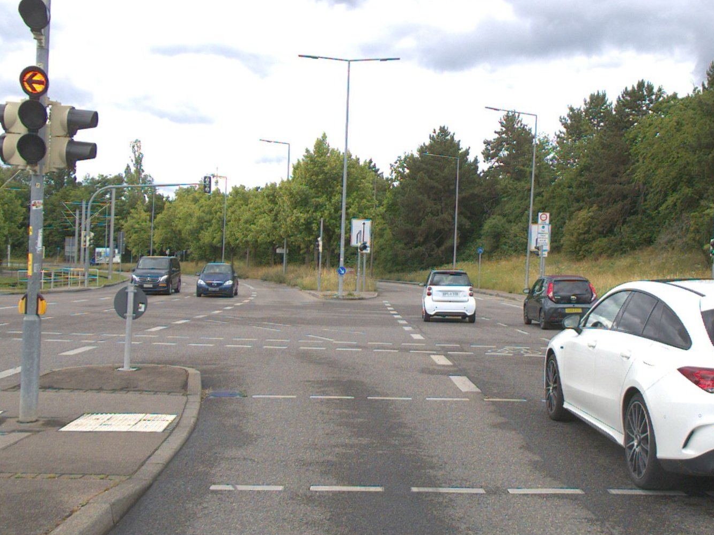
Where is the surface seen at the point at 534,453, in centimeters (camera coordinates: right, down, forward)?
(149, 149, 722)

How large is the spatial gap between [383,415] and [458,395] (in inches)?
64.6

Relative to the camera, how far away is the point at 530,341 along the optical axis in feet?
61.8

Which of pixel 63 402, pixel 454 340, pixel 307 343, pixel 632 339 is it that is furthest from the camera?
pixel 454 340

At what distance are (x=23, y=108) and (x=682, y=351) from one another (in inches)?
231

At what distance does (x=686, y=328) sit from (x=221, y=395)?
599cm

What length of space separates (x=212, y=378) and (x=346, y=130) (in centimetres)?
3235

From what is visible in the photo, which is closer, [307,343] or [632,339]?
[632,339]

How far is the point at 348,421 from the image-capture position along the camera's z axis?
8.68m

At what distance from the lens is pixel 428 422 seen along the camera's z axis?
8581 mm

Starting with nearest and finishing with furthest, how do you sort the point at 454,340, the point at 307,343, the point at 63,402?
the point at 63,402 < the point at 307,343 < the point at 454,340

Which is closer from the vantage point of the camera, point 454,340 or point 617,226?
point 454,340

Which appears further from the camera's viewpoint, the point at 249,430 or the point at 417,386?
the point at 417,386

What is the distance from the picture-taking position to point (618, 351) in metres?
6.79

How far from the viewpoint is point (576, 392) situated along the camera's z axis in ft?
26.6

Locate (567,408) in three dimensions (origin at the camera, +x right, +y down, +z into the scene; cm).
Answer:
(205, 131, 838)

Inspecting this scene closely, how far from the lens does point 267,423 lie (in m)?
8.45

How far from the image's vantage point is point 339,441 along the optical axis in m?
7.62

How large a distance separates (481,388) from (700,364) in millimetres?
5682

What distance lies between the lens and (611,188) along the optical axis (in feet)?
228

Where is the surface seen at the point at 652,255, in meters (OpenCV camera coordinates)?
(21.95, -0.85, 63.67)

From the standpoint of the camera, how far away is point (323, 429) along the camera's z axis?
26.6ft

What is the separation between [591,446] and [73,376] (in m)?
6.38
